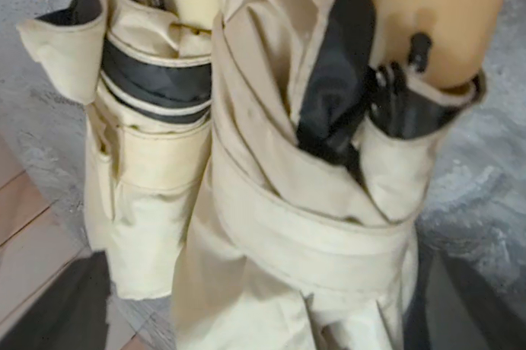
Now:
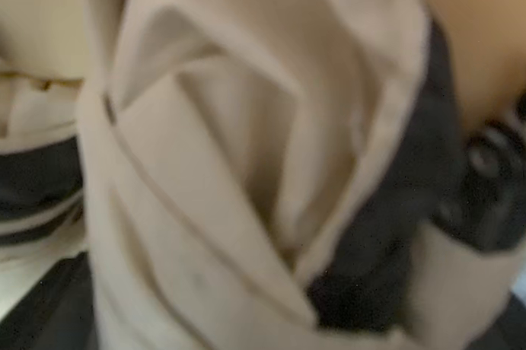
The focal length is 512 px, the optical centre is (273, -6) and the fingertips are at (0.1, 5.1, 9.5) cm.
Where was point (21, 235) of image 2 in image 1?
[180, 118]
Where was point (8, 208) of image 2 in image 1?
[175, 100]
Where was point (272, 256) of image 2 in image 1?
[276, 110]
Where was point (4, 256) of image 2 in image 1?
[170, 130]
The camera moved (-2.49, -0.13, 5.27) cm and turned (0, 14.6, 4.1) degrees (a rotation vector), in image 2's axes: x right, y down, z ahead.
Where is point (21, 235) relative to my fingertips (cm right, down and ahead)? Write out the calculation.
Match in image 1: (180, 118)
Lens distortion: small
Corrected for the turn = (180, 118) rotated by (0, -14.6, -4.1) degrees = (46, 140)
Parallax in y = 140 − 235 = -95 px
Pixels from centre = 140 − (-6) = 146 px
Depth = (focal length × move down − pixels from centre × move ahead) ÷ parallax = (512 × (-0.13) − 146 × 5.27) ÷ (-95) = (-66.56 − 769.42) ÷ (-95) = -835.98 ÷ (-95) = 8.8 cm
Right of the camera ≈ -4.3 cm
Down from the camera ≈ 3.9 cm
Offset = (right, down, depth) − fingertips = (-4.3, 3.9, 8.8) − (0.1, 5.1, 9.5) = (-4.4, -1.2, -0.7) cm
Is that point where the fingertips would close? maybe
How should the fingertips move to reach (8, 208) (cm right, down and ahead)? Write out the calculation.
Match in image 1: (175, 100)
Lens distortion: small
Corrected for the turn = (175, 100) rotated by (0, -14.6, -4.1) degrees = (39, 121)
Parallax in y = 121 − 208 = -87 px
Pixels from centre = 121 − (-6) = 127 px
Depth = (focal length × move down − pixels from centre × move ahead) ÷ parallax = (512 × (-0.13) − 127 × 5.27) ÷ (-87) = (-66.56 − 669.29) ÷ (-87) = -735.85 ÷ (-87) = 8.5 cm
Right of the camera ≈ -4.4 cm
Down from the camera ≈ 3.3 cm
Offset = (right, down, depth) − fingertips = (-4.4, 3.3, 8.5) − (0.1, 5.1, 9.5) = (-4.5, -1.8, -1.0) cm
Is that point where the fingertips would close? no
